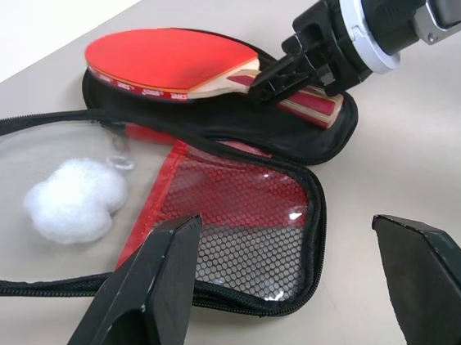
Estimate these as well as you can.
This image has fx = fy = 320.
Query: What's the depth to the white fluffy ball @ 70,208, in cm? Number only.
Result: 18.8
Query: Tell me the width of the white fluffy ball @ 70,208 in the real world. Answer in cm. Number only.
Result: 6.0
